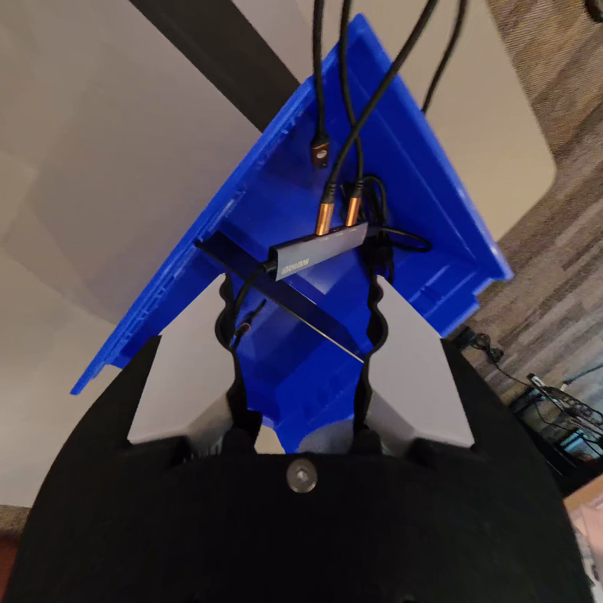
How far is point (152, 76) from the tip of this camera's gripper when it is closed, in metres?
0.188

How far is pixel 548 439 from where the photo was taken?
2391 mm

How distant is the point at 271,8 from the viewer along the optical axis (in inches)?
7.18

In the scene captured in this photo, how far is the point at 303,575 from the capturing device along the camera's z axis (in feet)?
0.126

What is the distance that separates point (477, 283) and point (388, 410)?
0.698ft

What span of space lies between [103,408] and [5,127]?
0.819 feet

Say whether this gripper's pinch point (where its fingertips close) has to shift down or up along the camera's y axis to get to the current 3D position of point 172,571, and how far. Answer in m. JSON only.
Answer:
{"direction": "down", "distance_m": 0.056}

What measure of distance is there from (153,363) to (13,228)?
24.5 centimetres

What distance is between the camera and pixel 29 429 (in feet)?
0.975

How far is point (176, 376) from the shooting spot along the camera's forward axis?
0.242ft

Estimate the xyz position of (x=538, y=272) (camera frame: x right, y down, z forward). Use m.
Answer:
(1.290, -0.158, 1.379)

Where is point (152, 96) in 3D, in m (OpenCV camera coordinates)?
(-0.112, -0.154, 0.190)

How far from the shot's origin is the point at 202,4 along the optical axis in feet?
0.572

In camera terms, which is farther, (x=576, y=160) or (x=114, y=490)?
(x=576, y=160)

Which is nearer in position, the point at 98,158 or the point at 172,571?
the point at 172,571

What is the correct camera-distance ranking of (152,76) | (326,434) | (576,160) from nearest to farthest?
(326,434), (152,76), (576,160)

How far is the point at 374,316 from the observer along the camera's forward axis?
103mm

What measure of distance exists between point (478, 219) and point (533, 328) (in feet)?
6.403

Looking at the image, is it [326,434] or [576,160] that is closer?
[326,434]

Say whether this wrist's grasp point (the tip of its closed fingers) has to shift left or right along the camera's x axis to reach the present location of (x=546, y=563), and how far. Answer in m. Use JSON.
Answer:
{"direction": "right", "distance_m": 0.041}

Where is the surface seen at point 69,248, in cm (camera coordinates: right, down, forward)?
(-20.5, -4.7, 22.4)

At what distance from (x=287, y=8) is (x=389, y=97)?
0.403ft

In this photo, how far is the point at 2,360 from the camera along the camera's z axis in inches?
10.01

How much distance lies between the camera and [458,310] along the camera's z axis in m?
0.227

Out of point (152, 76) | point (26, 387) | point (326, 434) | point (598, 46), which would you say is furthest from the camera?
point (598, 46)

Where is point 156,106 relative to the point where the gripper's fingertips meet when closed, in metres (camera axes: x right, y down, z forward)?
(-0.111, -0.134, 0.041)
